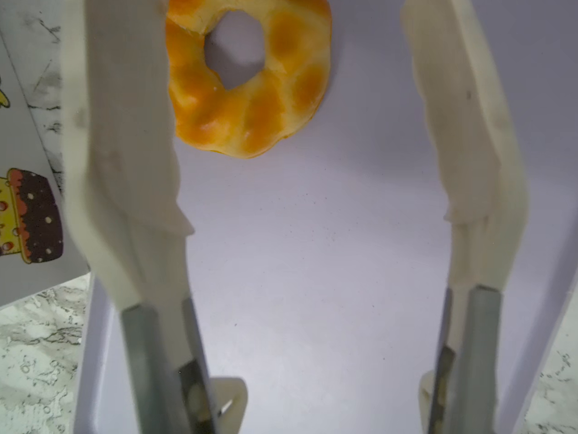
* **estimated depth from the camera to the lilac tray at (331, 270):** 181 mm
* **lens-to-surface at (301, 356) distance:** 192 mm
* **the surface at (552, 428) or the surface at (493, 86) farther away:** the surface at (552, 428)
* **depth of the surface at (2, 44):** 207 mm
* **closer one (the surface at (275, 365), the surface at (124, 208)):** the surface at (124, 208)
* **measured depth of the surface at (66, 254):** 206 mm
